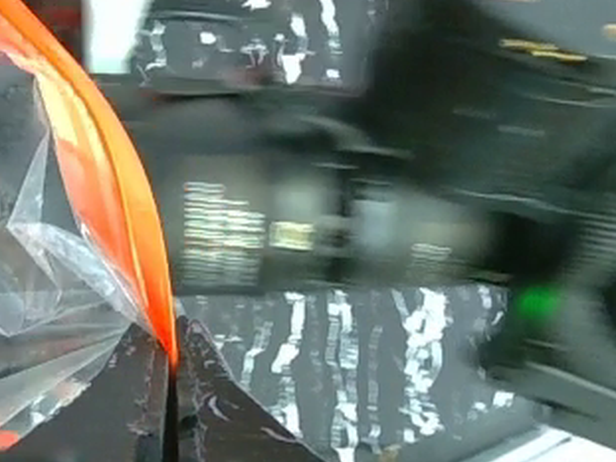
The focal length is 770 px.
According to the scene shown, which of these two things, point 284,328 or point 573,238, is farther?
point 284,328

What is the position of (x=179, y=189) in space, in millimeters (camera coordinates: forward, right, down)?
(176, -30, -10)

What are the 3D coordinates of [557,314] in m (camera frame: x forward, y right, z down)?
(0.187, 0.056, 0.019)

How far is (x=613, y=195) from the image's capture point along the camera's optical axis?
173 millimetres

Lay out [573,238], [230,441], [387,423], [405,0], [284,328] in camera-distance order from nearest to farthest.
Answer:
[230,441]
[405,0]
[573,238]
[284,328]
[387,423]

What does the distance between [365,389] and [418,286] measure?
345mm

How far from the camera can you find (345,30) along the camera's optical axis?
21.35 inches

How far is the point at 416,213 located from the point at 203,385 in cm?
9.7

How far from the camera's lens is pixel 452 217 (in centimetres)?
19.0

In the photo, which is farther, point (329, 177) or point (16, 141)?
point (329, 177)

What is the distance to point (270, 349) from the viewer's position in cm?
45.3

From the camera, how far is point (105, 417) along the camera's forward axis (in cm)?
9.0

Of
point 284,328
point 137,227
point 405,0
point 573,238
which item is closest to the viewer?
point 137,227

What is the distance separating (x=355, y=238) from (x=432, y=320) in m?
0.449

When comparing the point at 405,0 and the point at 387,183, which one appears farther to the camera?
the point at 387,183

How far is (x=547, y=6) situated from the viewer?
0.133 metres

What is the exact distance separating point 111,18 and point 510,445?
0.663 m

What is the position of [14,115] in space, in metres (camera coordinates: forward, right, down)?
(0.141, -0.056, -0.022)

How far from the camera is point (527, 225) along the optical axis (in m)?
0.195

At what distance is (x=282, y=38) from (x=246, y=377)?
20.7 centimetres

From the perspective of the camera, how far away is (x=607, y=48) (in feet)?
0.433

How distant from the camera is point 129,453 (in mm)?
79
